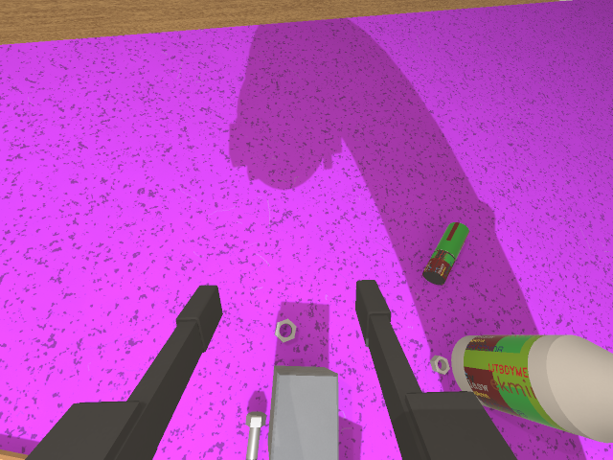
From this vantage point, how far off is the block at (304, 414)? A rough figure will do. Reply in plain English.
Around 156 millimetres.

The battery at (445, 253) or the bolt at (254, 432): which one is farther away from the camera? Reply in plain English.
The battery lies farther out.

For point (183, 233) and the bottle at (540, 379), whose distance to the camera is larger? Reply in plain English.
The more distant is point (183, 233).

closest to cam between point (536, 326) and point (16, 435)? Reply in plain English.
point (16, 435)

